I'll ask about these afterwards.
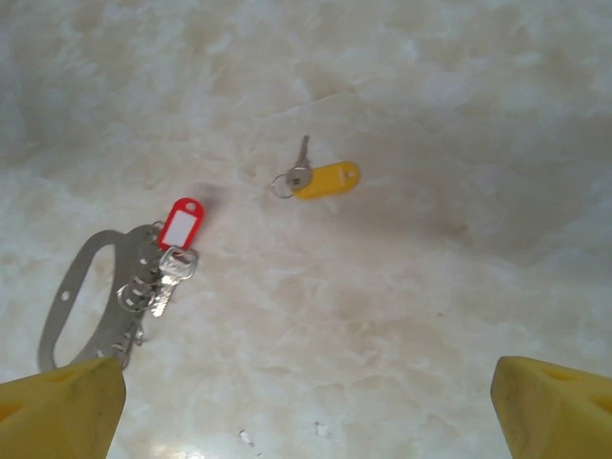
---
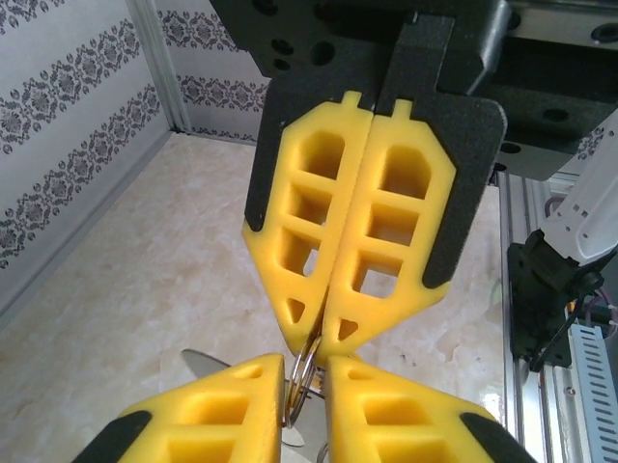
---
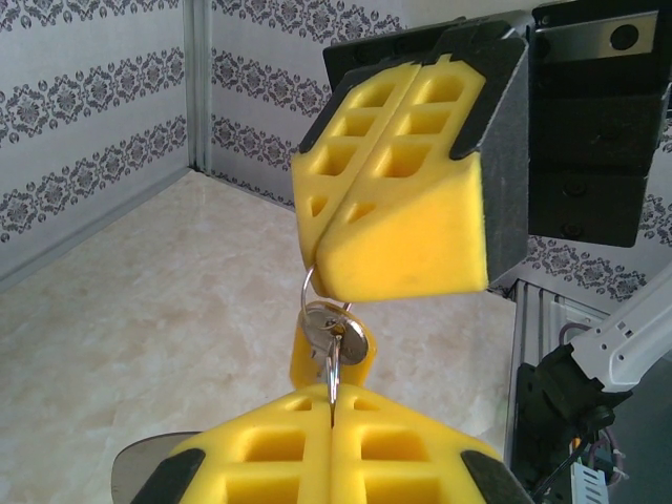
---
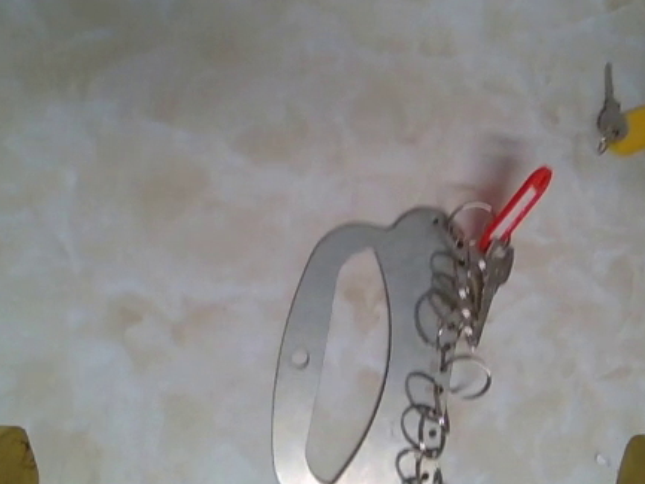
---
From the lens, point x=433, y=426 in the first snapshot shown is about 8.7 in away.
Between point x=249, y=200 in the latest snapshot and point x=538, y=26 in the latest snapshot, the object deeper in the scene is point x=538, y=26 in the latest snapshot.
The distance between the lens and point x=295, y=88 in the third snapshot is 30.4 in.
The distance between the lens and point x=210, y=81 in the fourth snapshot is 9.4 in.
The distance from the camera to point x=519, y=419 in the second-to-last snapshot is 21.9 in.
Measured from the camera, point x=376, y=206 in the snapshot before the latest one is 3.4 in away.
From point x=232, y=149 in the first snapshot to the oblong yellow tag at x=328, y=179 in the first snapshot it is 3.2 in.
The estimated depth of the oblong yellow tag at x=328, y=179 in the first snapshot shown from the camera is 10.6 in.
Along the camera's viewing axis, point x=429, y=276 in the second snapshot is 3.3 in out.
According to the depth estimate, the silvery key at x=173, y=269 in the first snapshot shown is 11.1 in from the camera.
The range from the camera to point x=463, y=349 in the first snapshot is 8.9 in.
